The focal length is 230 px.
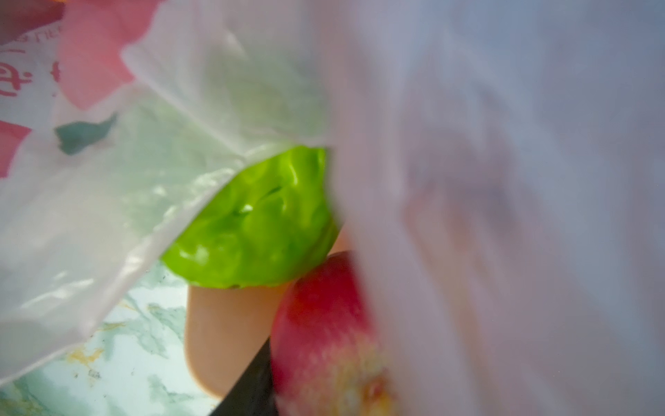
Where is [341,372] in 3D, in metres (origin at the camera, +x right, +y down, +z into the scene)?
(-0.003, 0.042, 0.061)

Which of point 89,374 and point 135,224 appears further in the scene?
point 89,374

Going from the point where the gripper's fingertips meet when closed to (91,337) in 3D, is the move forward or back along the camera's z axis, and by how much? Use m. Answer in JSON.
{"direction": "forward", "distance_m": 0.076}

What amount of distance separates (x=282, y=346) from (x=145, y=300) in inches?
6.30

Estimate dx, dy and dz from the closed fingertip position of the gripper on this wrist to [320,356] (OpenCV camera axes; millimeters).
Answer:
(-7, -12, -32)

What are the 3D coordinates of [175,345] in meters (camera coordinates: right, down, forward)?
(-0.127, 0.097, 0.167)

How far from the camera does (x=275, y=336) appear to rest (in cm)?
7.0

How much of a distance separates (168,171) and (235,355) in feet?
0.24

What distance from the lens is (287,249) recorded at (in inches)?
2.38

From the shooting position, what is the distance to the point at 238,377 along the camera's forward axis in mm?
66

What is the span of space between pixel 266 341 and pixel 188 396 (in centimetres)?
15.9

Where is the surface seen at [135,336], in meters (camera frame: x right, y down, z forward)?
(-0.156, 0.091, 0.168)

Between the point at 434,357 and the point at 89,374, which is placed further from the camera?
the point at 89,374

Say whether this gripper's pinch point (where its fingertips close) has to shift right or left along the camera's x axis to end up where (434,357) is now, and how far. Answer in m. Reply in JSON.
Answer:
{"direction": "right", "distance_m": 0.030}

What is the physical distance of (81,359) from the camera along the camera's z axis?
174 millimetres

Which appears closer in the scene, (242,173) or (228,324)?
(242,173)

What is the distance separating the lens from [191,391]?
17.2cm

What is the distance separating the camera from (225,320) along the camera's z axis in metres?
0.10

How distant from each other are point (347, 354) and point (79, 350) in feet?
0.78

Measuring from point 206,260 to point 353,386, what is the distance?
0.158ft

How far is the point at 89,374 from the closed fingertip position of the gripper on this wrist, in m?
0.22

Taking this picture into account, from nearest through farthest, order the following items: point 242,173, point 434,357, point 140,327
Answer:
point 242,173 < point 434,357 < point 140,327

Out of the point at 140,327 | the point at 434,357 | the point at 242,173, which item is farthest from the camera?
the point at 140,327

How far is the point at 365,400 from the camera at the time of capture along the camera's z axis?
6.2 centimetres

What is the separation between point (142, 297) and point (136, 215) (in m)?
0.15

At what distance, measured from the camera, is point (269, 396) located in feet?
0.22

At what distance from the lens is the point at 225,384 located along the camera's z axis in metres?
0.06
